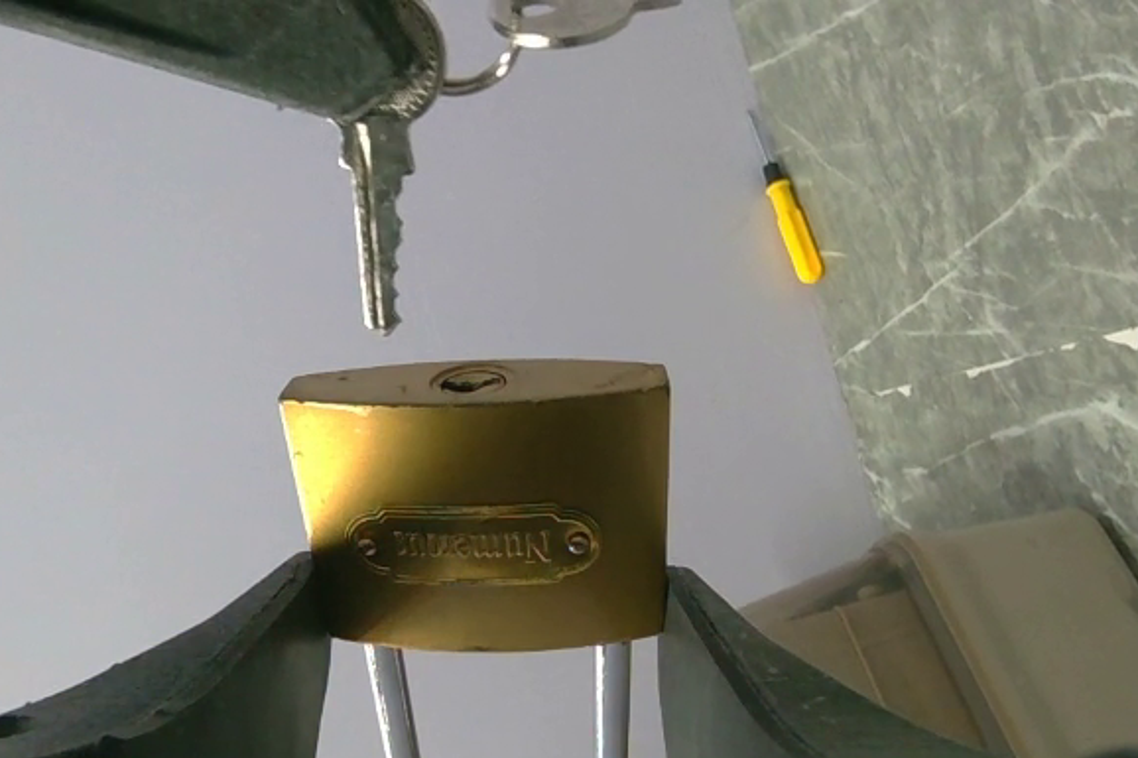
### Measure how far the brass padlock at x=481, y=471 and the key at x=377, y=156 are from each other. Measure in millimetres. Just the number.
45

